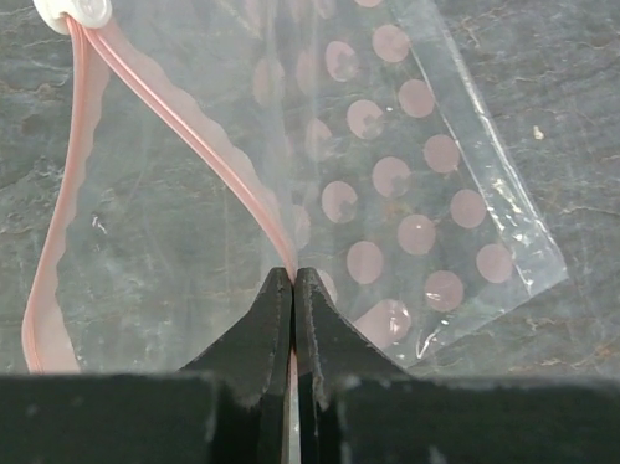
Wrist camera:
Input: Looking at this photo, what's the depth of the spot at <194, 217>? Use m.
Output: 0.311
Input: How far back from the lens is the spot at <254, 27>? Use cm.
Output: 32.7
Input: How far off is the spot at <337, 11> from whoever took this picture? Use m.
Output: 0.344
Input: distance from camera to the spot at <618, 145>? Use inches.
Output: 15.5
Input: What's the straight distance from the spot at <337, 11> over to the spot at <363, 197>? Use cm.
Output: 12.2
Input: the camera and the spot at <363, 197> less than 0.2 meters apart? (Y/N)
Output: N
